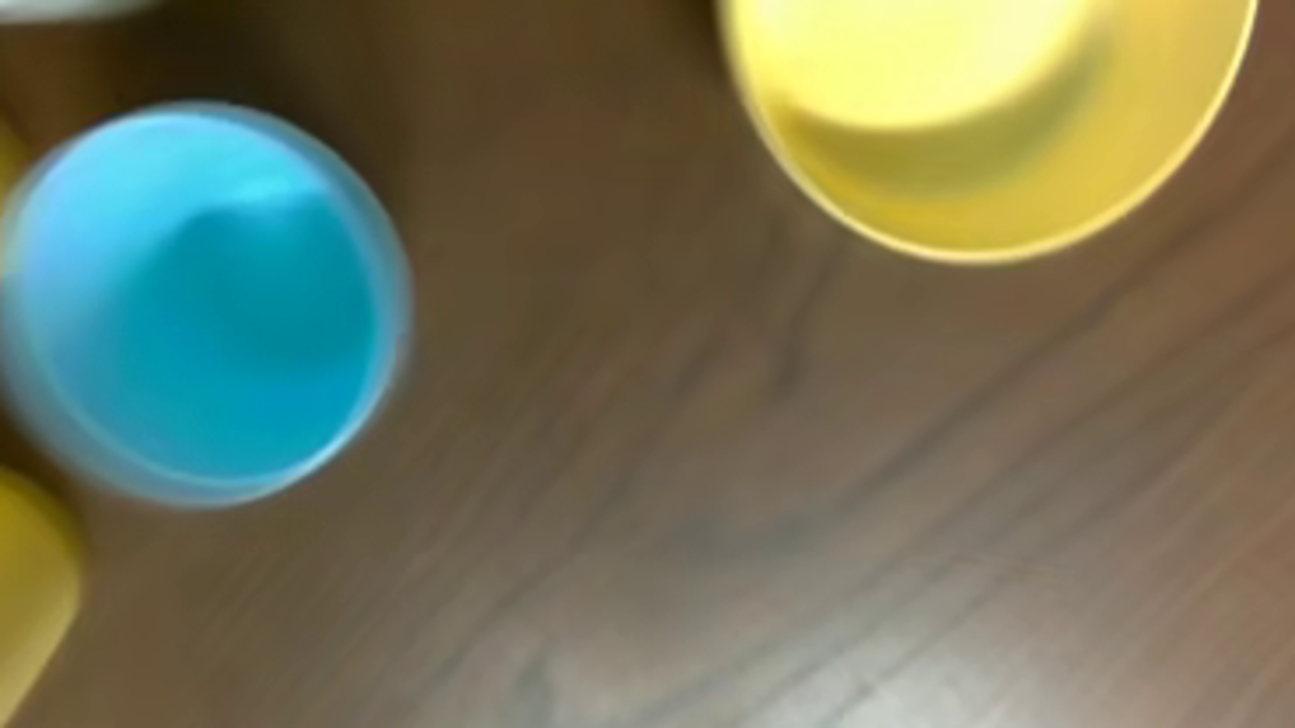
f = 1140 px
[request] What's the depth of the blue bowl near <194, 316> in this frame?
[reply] About 11.3 in
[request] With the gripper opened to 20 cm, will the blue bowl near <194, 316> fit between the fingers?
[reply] Yes
